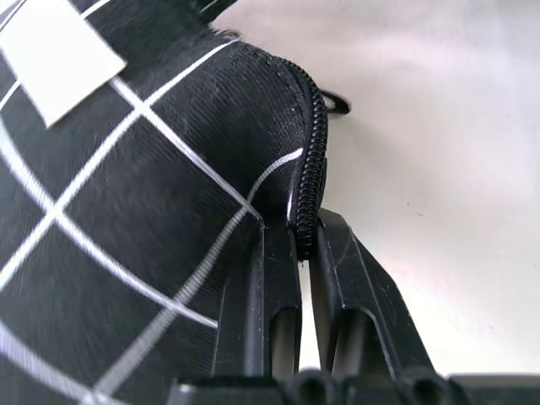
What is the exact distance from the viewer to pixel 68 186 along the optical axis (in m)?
0.095

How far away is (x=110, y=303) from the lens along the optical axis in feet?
0.294

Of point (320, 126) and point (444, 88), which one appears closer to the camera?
point (320, 126)

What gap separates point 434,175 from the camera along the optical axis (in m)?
0.167

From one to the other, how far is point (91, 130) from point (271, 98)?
0.177ft

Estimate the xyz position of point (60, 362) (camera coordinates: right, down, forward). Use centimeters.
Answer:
(-5.5, 4.2, 8.7)

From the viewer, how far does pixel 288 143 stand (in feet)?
0.317

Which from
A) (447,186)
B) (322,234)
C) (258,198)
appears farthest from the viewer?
(447,186)

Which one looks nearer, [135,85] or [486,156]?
[135,85]

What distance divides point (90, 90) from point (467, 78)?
0.628 ft

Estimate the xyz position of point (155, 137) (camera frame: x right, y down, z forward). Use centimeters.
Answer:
(-3.2, -1.9, 9.4)

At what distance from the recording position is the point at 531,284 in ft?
0.473

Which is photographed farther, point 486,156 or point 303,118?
point 486,156

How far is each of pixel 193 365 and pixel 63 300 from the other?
0.039 metres

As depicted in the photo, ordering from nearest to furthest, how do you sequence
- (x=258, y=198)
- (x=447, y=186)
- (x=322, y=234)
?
(x=322, y=234)
(x=258, y=198)
(x=447, y=186)

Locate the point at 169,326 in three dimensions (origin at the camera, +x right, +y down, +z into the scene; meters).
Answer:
(-0.028, 0.034, 0.091)

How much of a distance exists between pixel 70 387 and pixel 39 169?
6.2cm

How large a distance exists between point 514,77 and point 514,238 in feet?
0.315

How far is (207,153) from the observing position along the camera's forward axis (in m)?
0.095

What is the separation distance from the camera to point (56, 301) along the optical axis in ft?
0.292

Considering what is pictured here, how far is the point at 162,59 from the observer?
0.335ft

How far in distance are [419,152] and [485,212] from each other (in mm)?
43

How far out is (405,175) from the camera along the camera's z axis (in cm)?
16.8
